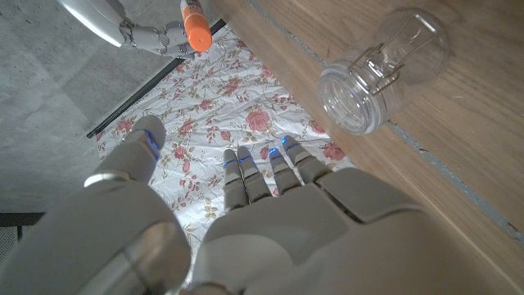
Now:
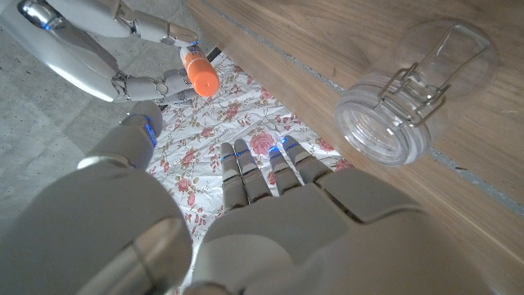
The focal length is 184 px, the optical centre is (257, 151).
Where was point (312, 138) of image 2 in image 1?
[306, 120]
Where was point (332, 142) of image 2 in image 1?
[323, 125]
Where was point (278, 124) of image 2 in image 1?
[275, 103]
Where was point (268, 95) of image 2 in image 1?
[269, 73]
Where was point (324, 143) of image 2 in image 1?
[316, 126]
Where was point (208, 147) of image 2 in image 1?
[206, 118]
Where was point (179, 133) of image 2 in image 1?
[178, 102]
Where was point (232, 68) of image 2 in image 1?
[235, 42]
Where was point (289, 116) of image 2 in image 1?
[286, 97]
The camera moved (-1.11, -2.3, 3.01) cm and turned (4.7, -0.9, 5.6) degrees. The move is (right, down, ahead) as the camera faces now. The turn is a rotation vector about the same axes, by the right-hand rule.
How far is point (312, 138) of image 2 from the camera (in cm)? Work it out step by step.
Match in image 1: (306, 120)
Lens distortion: small
Without the rotation = (306, 120) rotated by (-4.7, 0.9, -5.6) degrees = (306, 131)
Shift in y = 131 - 138 = -7 px, too small to triangulate
Depth ≈ 57.3 cm
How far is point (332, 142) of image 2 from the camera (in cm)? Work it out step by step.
Match in image 1: (323, 125)
Lens distortion: small
Without the rotation = (323, 125) rotated by (-4.7, 0.9, -5.6) degrees = (324, 134)
Shift in x = 324 - 332 = -8 px, too small to triangulate
Depth ≈ 51.1 cm
